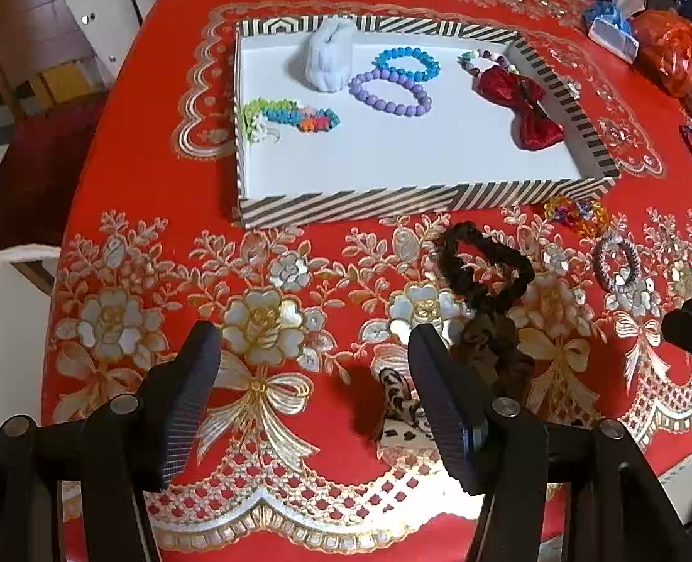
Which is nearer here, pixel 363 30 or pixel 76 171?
pixel 363 30

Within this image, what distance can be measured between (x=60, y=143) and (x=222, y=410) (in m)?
0.786

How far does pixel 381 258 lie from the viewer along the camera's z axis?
10.26 inches

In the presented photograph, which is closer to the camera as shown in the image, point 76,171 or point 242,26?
point 242,26

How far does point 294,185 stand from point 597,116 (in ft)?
1.271

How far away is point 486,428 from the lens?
0.075 metres

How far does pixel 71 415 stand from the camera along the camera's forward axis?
0.623 feet

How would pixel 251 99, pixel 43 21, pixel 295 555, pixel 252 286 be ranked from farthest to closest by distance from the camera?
1. pixel 43 21
2. pixel 251 99
3. pixel 252 286
4. pixel 295 555

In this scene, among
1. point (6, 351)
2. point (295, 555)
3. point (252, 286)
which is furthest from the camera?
point (6, 351)

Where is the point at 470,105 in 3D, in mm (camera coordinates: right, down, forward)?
(125, -167, 336)

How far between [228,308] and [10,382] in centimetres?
112.0

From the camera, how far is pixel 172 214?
255mm

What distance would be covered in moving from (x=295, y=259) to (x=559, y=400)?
0.684 ft

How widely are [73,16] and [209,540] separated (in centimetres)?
96.4

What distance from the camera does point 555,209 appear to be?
0.289 m

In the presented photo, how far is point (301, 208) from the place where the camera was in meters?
0.241

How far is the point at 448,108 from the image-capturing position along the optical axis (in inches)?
12.98

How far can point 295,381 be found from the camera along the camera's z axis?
0.726 ft

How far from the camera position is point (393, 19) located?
1.093ft

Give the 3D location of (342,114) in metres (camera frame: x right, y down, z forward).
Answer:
(-0.001, -0.141, 0.310)

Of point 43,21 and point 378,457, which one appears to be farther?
point 43,21

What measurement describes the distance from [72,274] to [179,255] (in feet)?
0.278

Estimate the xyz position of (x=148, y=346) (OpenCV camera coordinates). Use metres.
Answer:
(-0.121, 0.044, 0.216)
